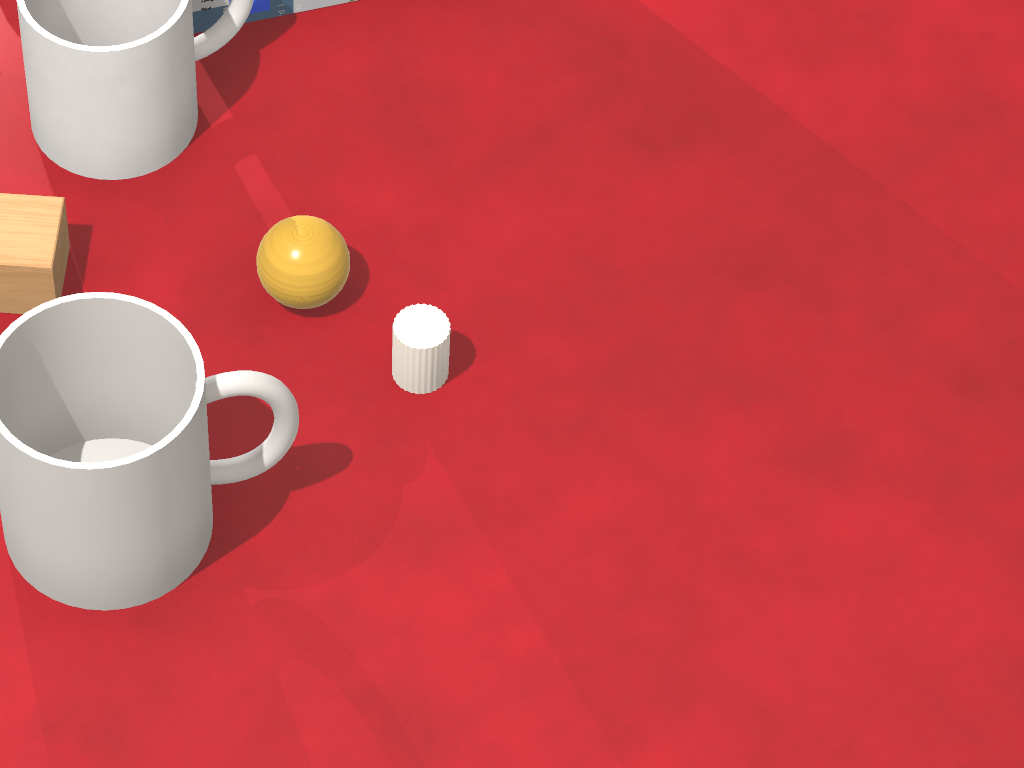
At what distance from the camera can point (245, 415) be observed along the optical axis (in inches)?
52.07

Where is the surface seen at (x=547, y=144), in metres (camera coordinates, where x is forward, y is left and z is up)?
(1.419, -0.016, 0.107)

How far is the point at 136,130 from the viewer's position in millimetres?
1373

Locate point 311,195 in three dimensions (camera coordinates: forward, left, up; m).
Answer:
(1.395, 0.088, 0.083)

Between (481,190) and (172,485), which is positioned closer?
(172,485)

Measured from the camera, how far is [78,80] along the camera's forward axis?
134.5 centimetres

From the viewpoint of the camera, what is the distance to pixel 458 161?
1.411 meters

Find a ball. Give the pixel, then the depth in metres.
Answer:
(303, 262), 1.327 metres

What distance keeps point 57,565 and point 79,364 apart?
8.2 cm

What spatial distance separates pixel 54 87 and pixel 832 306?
13.68 inches

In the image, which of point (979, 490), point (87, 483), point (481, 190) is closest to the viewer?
point (87, 483)

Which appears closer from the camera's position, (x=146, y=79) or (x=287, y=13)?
(x=146, y=79)

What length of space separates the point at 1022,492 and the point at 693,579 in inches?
5.76

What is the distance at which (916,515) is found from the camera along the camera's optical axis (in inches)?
51.46

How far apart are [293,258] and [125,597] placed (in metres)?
0.166

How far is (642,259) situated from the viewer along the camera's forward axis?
54.40 inches

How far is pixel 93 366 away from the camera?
1267mm

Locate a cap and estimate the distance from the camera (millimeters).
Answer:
(420,348), 1308 millimeters

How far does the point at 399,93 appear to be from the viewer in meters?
1.433
